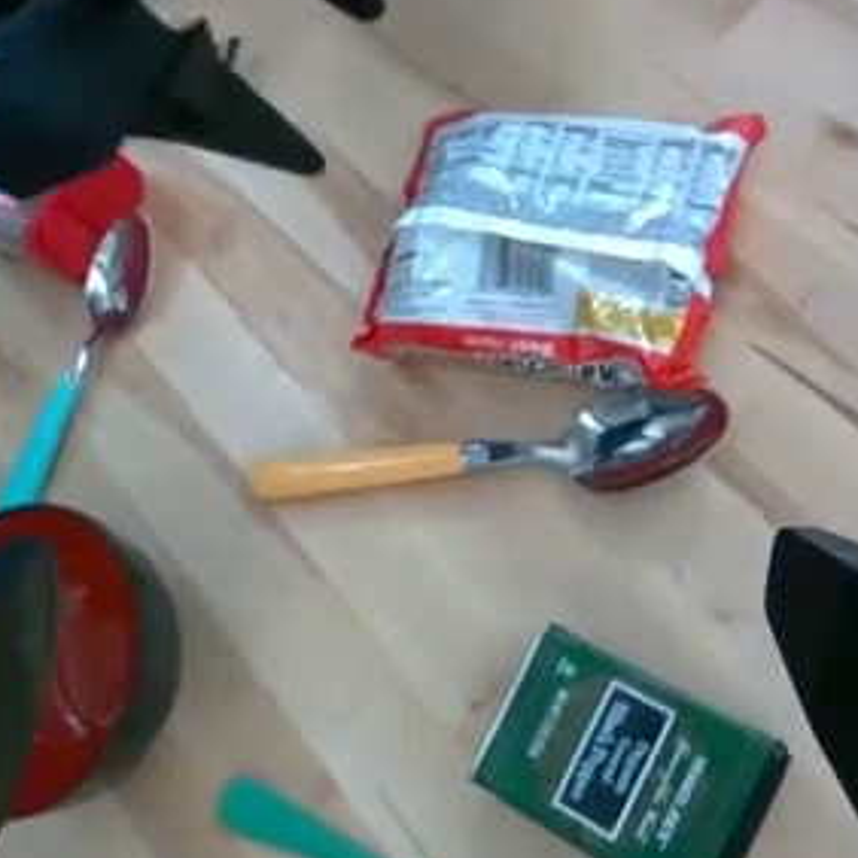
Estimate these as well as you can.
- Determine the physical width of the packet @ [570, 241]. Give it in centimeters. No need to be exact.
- 12 cm
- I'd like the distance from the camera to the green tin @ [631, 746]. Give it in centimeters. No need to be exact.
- 30 cm
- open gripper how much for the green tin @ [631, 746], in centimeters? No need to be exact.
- 6 cm
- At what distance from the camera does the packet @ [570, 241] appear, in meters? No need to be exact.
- 0.36 m
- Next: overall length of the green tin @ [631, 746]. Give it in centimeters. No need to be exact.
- 8 cm
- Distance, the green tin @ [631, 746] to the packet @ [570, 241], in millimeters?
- 172 mm
